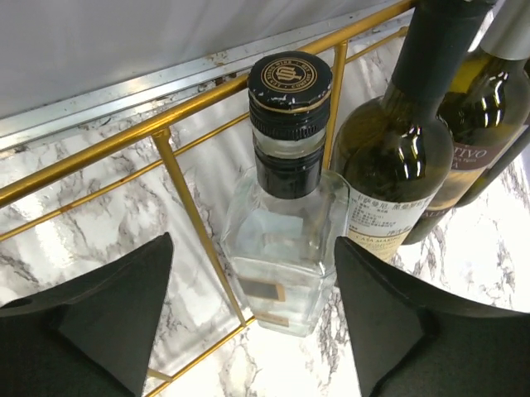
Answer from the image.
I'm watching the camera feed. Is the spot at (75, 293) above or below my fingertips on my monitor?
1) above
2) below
2
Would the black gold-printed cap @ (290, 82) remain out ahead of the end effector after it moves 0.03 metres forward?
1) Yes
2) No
2
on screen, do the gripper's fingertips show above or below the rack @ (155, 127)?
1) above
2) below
2
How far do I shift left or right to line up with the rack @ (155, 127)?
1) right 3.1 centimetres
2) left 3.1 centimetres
2
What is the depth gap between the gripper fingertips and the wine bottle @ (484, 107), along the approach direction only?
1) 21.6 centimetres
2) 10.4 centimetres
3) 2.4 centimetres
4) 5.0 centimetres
2
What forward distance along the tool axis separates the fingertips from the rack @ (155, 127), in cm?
0.7 centimetres
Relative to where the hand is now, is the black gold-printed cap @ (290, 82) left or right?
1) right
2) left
1
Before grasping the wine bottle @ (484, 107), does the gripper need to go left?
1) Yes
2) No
2
